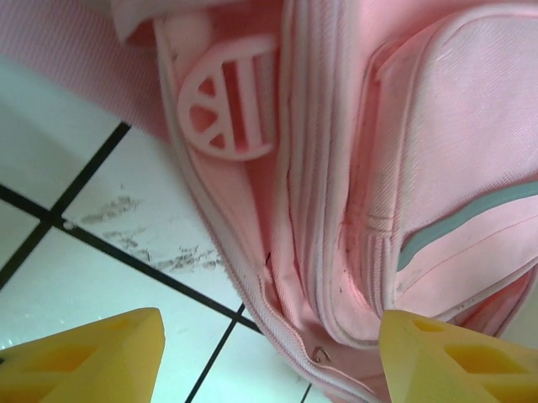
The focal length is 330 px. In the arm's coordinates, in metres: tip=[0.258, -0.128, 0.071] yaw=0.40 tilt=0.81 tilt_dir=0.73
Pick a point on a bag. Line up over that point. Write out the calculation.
Bag: at (382, 151)
Where the gripper would land: (166, 262)
Offset right in the picture ≈ 0.052 m
Offset up in the picture ≈ 0.046 m
Picture right, in the arm's axes = (cos(yaw), sin(yaw)) = (cos(0.40), sin(0.40)) = (0.921, 0.389)
Picture up, in the arm's axes = (-sin(yaw), cos(yaw)) = (-0.389, 0.921)
Move = offset right · picture right + offset up · picture up = 0.052 · (0.921, 0.389) + 0.046 · (-0.389, 0.921) = (0.030, 0.063) m
Goal = tip + move = (0.258, -0.128) + (0.030, 0.063) = (0.288, -0.065) m
Distance to move = √(0.030² + 0.063²) = 0.070 m
Lined up before the move (within 0.02 m)? 0.070 ≥ 0.02, so no
